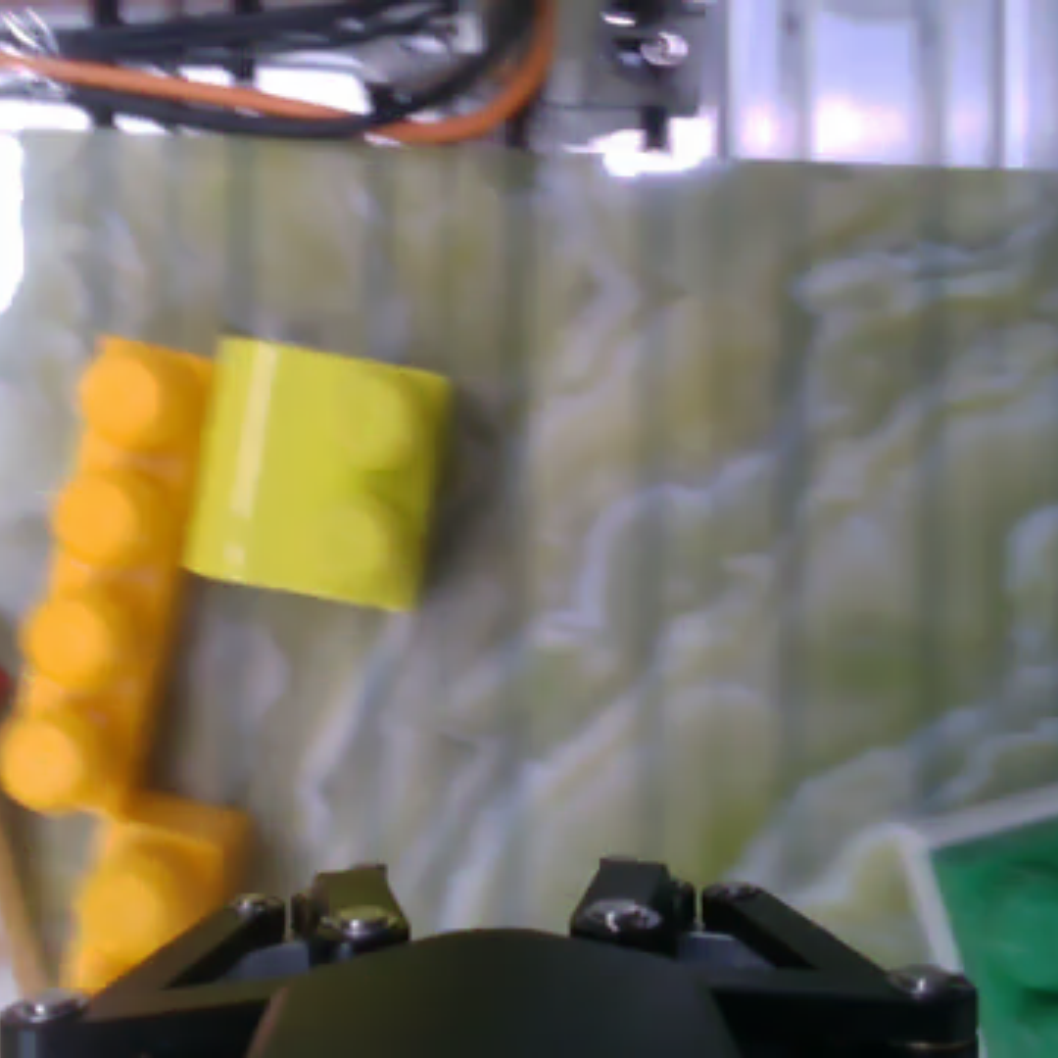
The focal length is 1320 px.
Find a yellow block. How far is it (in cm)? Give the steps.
Position in the image: (324, 439)
Endpoints: (298, 591), (339, 356)
Size in pixels = sqrt((339 - 298)^2 + (591 - 356)^2) = 239 px
Actual size: about 6.1 cm
Distance from the camera = focal length * actual size / size in pixels = 1320 * 6.1 / 239 = 33.7 cm
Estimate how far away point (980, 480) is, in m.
0.378
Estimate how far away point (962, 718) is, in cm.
37.7
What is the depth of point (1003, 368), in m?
0.378
